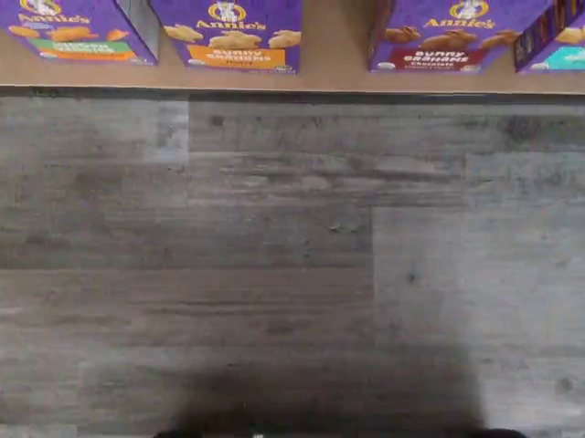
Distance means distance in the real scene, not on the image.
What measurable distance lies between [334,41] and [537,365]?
49.6cm

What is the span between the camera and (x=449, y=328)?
0.73 m

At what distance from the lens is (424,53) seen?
0.61 m

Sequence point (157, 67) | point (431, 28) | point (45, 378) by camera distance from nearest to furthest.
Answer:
point (431, 28) < point (157, 67) < point (45, 378)

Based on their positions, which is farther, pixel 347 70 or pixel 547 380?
pixel 547 380

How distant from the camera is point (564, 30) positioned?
1.843 feet

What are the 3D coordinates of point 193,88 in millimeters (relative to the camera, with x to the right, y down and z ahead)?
(-131, -172, 678)

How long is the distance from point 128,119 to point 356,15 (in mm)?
326

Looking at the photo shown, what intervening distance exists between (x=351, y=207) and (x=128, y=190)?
298 millimetres

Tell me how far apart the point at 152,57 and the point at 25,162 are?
0.24 metres

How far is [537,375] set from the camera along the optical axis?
0.73 metres

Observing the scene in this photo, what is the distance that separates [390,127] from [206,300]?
13.39 inches

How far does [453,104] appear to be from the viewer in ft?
2.46

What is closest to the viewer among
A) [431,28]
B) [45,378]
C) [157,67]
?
[431,28]

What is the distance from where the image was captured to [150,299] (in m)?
0.73

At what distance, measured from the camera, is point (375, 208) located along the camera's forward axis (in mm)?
740

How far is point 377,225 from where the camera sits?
73.9cm

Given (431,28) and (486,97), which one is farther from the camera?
(486,97)

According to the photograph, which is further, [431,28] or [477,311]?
[477,311]

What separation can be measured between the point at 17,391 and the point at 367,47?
2.048ft

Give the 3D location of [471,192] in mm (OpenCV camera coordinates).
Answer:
(230, -49, 745)

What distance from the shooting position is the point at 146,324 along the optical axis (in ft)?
2.38

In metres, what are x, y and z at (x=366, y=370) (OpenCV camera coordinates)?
(0.088, 0.187, 0.728)
